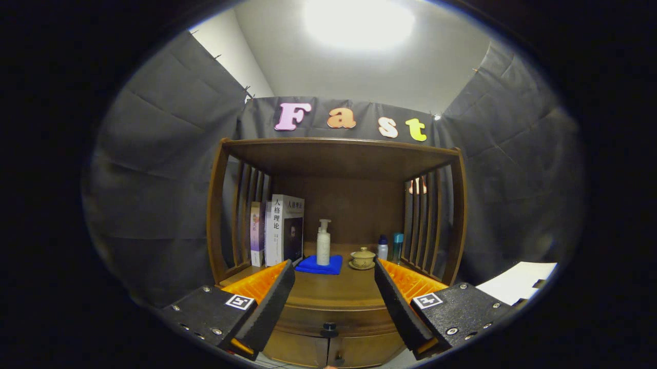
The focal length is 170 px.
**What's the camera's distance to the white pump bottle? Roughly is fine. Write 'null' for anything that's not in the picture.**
The white pump bottle lies at roughly 508 mm from the camera.

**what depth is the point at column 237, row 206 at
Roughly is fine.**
The distance from the camera to the point at column 237, row 206 is 389 mm.

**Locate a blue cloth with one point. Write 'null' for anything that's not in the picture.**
column 320, row 265

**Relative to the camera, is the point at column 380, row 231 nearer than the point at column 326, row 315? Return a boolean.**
false

